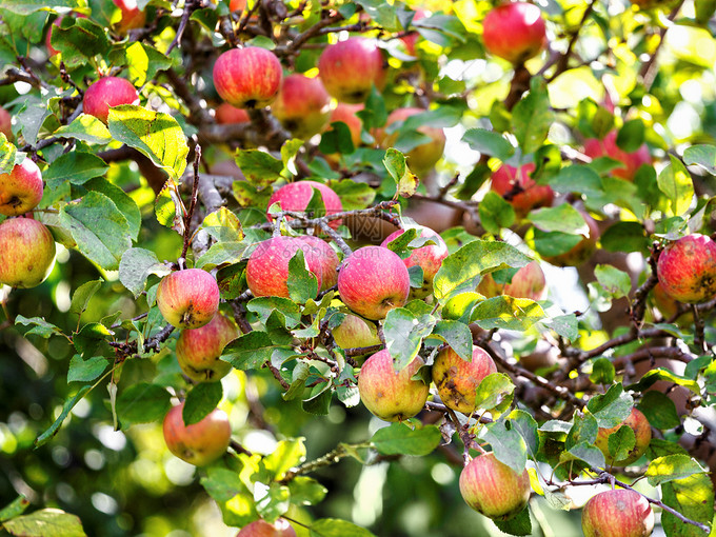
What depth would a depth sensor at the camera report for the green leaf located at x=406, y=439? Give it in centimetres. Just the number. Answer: 105.5
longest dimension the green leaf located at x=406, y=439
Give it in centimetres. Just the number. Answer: 6.1
